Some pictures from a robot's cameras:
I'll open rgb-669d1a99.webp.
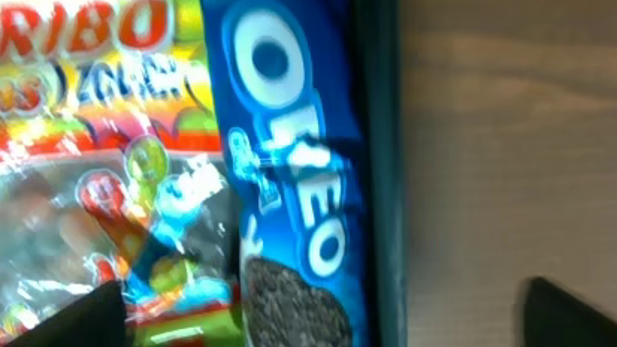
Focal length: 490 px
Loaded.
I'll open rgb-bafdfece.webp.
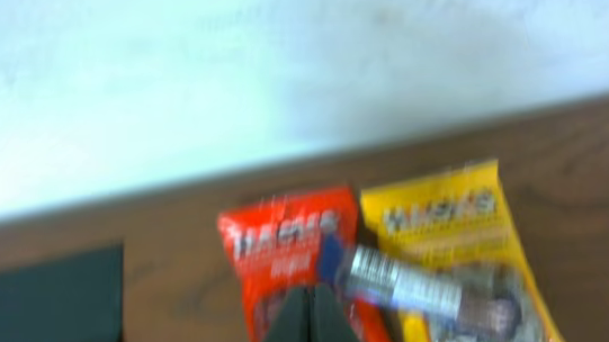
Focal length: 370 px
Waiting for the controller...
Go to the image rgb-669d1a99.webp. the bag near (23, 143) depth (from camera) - 174 mm
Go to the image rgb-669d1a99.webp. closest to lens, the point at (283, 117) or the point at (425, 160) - the point at (283, 117)
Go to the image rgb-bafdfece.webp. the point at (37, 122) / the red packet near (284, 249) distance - 228 mm
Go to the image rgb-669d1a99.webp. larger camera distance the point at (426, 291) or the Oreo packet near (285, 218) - the point at (426, 291)
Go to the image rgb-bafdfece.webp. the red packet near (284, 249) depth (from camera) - 298 mm
